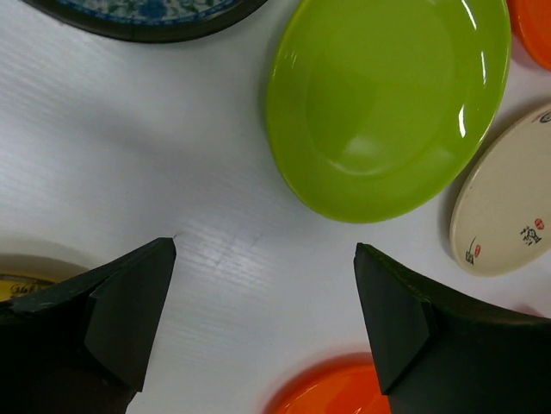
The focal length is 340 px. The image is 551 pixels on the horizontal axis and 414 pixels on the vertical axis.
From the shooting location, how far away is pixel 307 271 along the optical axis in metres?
0.25

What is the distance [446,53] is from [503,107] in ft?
0.23

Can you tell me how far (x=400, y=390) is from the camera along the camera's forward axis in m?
0.09

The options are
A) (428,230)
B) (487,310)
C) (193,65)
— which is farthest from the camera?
(428,230)

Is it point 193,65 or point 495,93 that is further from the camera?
point 495,93

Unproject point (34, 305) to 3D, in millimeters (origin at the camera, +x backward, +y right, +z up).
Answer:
(-73, -53, -21)

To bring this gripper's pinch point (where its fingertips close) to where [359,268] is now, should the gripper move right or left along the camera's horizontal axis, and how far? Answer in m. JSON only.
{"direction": "right", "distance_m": 0.041}

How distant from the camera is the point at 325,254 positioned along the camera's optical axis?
0.24 m

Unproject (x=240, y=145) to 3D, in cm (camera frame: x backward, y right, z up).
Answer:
(-18.6, -1.9, 3.6)

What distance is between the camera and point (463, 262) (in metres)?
0.28

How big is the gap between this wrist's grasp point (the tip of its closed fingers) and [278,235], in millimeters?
73

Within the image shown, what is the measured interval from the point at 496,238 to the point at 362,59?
0.21 metres

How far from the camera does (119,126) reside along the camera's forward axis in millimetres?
163

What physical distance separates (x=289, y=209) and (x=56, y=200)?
0.421 feet

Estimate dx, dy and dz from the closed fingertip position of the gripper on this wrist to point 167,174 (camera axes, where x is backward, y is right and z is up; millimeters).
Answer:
(-32, -52, 36)

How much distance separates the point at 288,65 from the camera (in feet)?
0.55

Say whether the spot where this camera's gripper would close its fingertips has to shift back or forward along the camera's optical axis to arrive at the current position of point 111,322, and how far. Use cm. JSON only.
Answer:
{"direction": "back", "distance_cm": 5.4}

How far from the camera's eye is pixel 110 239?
18.8 cm

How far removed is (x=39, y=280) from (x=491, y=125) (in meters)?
0.30

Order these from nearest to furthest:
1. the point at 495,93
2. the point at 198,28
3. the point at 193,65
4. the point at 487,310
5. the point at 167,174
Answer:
the point at 487,310 < the point at 198,28 < the point at 193,65 < the point at 167,174 < the point at 495,93

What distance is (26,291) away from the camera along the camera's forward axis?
0.560 ft

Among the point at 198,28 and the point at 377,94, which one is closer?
the point at 198,28

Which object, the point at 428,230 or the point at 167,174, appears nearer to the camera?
the point at 167,174

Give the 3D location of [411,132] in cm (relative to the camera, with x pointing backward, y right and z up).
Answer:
(-21.5, 8.7, 5.0)

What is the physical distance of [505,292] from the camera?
347mm

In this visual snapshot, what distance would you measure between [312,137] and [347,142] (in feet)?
0.08

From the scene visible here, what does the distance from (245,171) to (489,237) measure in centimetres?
23.0
